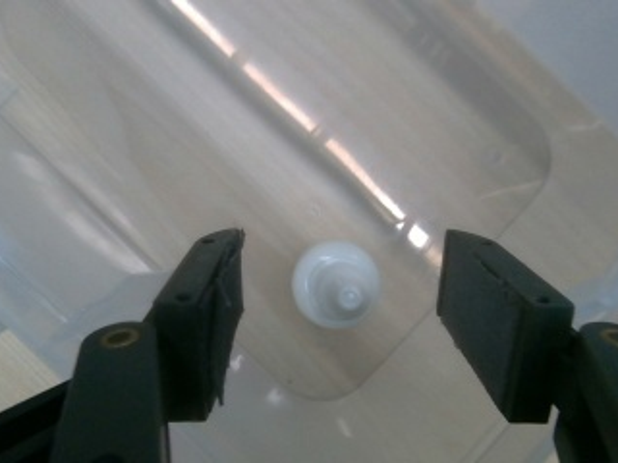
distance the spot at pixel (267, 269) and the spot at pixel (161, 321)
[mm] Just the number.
126
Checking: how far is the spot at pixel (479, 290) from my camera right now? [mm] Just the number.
88
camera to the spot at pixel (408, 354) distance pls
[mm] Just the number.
199
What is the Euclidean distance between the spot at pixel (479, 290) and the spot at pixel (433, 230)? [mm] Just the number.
115
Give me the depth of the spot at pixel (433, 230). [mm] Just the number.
199
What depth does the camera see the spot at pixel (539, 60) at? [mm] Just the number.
202
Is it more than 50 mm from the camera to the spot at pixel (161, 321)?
yes
